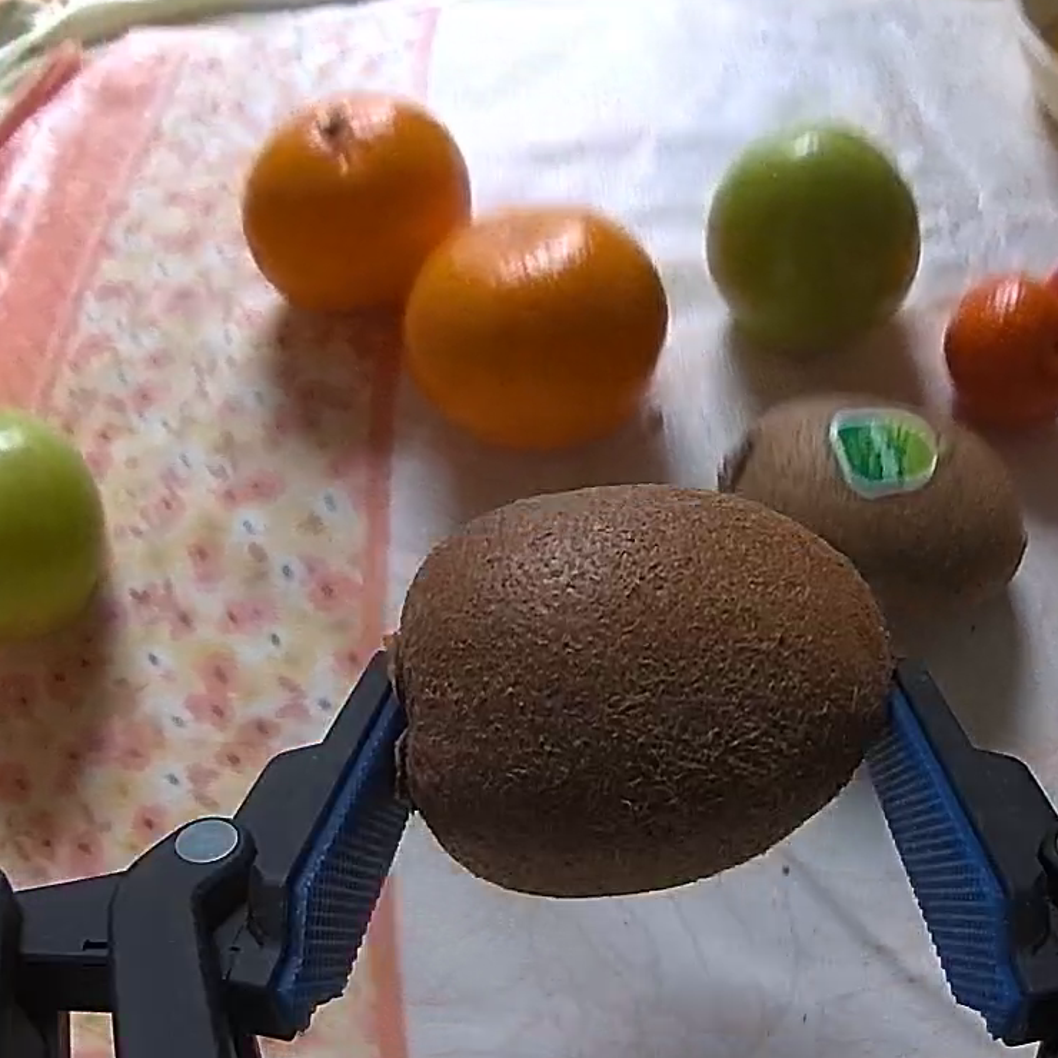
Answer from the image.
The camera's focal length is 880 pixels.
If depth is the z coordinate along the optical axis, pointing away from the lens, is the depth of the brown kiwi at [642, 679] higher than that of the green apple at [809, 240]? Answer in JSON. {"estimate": "no"}
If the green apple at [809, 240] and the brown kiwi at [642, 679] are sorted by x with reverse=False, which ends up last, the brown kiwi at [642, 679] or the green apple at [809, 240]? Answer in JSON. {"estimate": "the green apple"}
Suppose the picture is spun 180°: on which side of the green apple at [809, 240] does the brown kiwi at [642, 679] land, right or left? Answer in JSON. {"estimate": "right"}
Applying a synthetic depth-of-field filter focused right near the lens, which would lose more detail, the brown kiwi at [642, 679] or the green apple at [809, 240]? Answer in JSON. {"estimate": "the green apple"}
